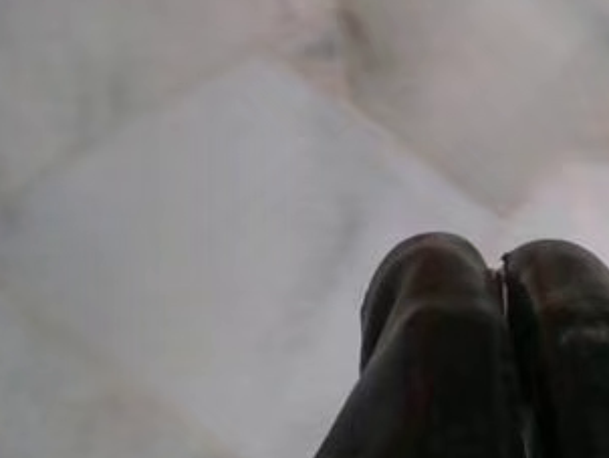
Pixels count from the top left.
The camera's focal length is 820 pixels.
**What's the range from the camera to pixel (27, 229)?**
Close to 67.4 centimeters.

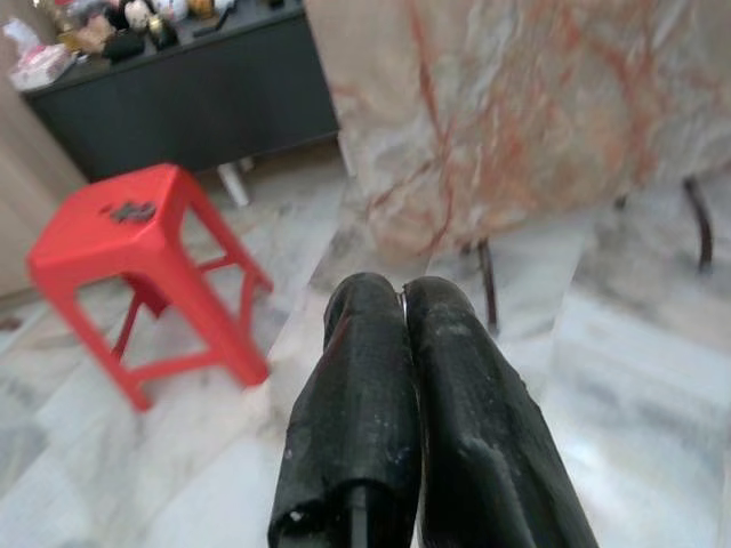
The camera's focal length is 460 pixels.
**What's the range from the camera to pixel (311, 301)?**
Close to 115.3 centimeters.

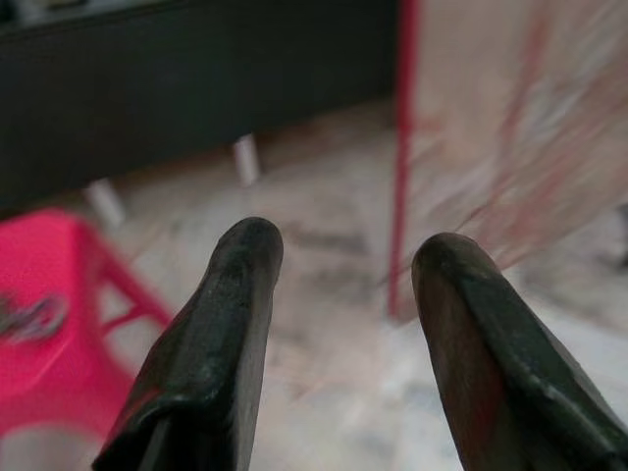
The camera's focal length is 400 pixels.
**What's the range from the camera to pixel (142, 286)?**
Close to 69.6 centimeters.

